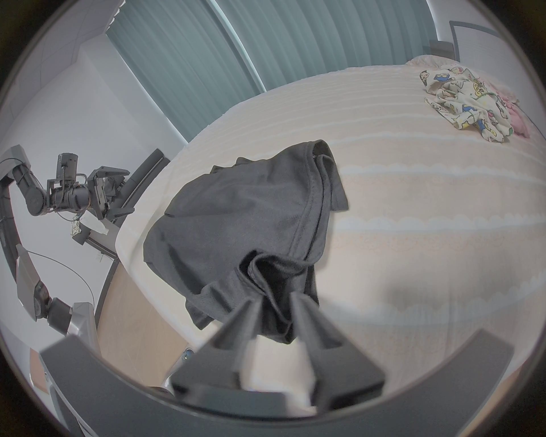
Measured from the camera, the closer of the spot at pixel (252, 100) and the spot at pixel (337, 104) is the spot at pixel (337, 104).
Checking the spot at pixel (217, 110) against the spot at pixel (290, 228), the one with less depth is the spot at pixel (290, 228).
Between the spot at pixel (203, 138) and the spot at pixel (235, 181), the distance is 70 cm.
Taking depth into account, the spot at pixel (252, 100) and the spot at pixel (337, 104) are 93 cm apart.
The actual distance between the spot at pixel (290, 228) and the spot at pixel (178, 156) is close to 92 cm.
From the viewpoint of this photo, the spot at pixel (235, 181) is 24 cm away.
Along the camera's viewing axis, the spot at pixel (203, 138) is 72 cm out.
